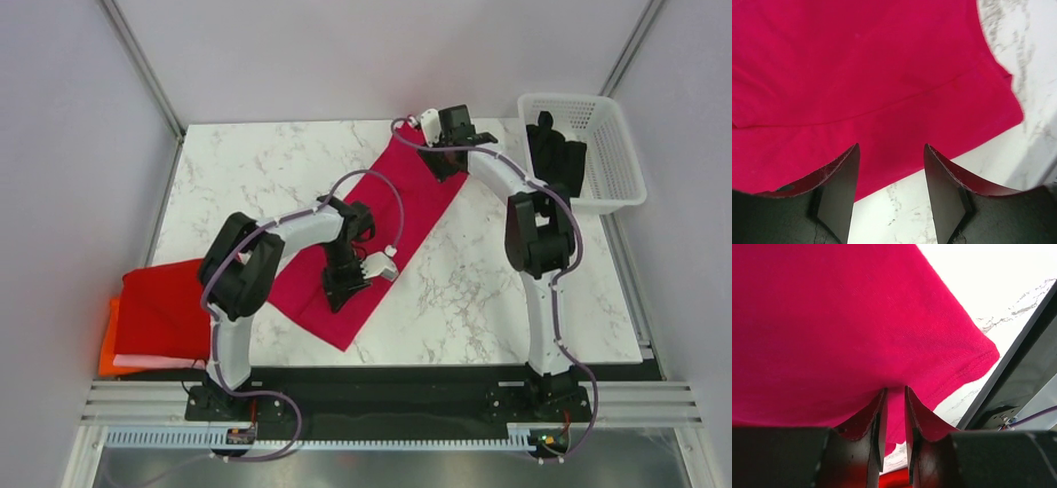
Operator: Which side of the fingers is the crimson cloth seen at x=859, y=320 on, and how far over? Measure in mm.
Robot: left: 19
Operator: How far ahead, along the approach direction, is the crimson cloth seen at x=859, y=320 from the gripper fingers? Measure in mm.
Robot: 5
